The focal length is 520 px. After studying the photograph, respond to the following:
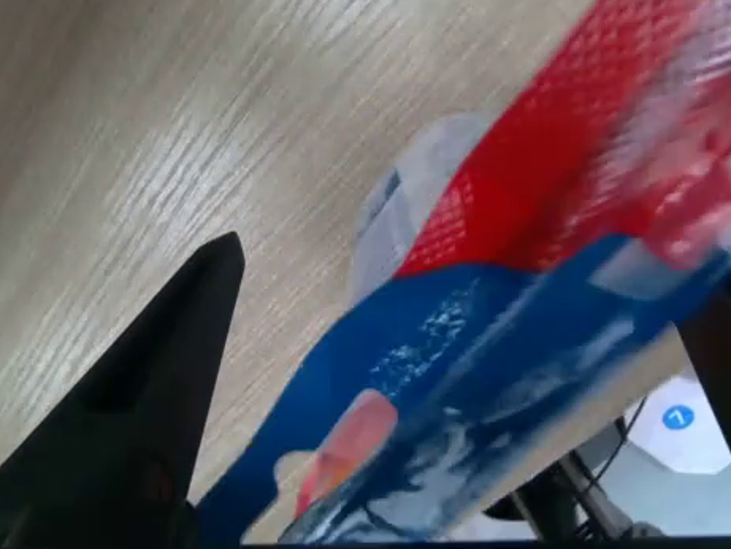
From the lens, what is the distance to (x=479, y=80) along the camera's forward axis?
198mm

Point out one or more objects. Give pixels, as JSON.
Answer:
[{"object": "packet", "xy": [563, 276]}]

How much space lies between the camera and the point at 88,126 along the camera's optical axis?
0.767ft

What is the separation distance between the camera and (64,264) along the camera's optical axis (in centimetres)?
26.1

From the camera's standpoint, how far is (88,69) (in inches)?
8.84

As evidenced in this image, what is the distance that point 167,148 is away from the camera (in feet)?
0.758

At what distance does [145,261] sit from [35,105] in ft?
0.262

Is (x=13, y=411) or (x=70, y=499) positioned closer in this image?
(x=70, y=499)

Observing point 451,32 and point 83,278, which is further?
point 83,278

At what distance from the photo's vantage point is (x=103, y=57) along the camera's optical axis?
222 millimetres

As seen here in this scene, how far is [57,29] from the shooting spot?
0.724 ft

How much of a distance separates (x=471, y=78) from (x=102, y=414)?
0.174 m

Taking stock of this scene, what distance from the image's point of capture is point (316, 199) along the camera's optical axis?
0.745ft

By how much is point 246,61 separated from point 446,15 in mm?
81

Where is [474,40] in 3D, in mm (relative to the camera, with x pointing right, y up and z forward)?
(42, 89, 194)

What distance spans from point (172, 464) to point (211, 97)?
17.1 cm

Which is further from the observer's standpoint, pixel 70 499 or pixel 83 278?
pixel 83 278

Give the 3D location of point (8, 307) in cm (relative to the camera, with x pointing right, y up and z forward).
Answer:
(-18.1, -1.7, 27.7)
